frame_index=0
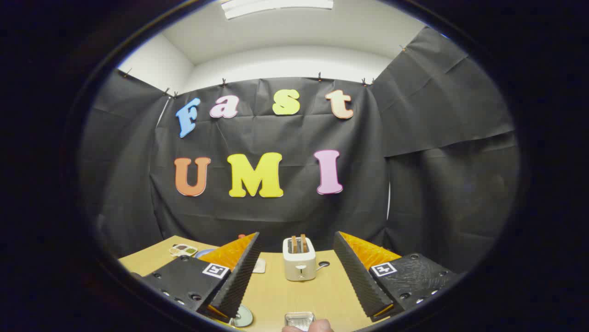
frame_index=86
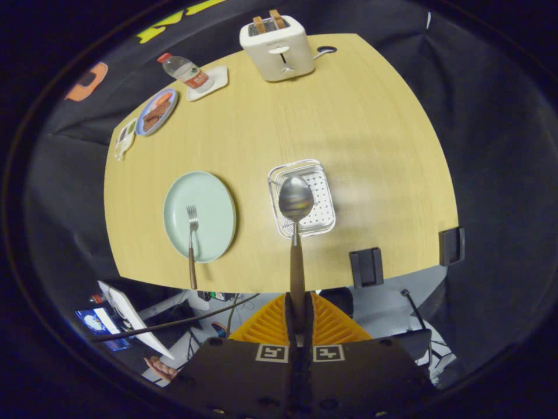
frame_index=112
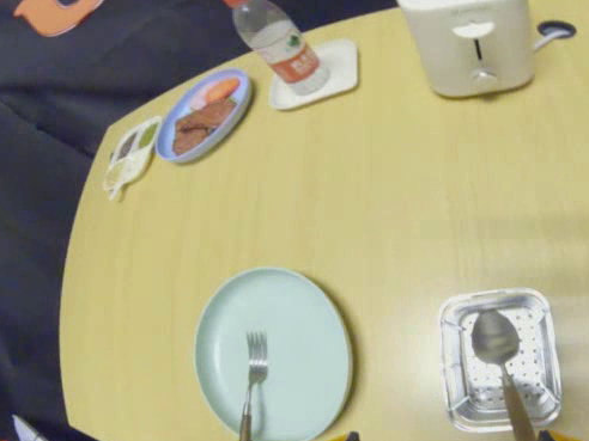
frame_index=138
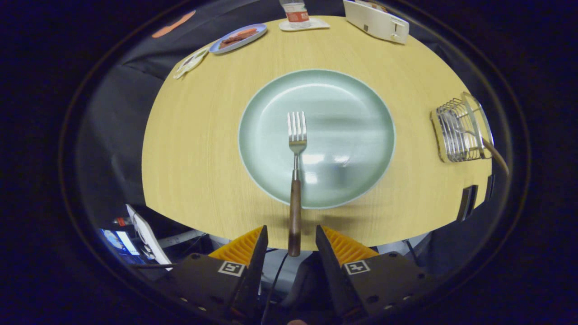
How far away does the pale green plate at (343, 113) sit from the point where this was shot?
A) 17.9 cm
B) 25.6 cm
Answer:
A
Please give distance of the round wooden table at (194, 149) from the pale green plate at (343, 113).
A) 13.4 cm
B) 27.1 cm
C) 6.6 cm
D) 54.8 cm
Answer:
B
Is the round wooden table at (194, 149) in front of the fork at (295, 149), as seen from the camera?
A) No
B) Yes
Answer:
A
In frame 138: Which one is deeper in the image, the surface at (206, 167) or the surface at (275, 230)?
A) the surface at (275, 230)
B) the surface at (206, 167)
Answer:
B
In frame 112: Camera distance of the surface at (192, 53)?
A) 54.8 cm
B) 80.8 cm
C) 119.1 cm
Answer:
B
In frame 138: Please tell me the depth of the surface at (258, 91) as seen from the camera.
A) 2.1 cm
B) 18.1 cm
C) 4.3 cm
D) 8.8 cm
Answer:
B
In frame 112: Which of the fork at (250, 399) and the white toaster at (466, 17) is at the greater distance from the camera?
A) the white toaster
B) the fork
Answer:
B
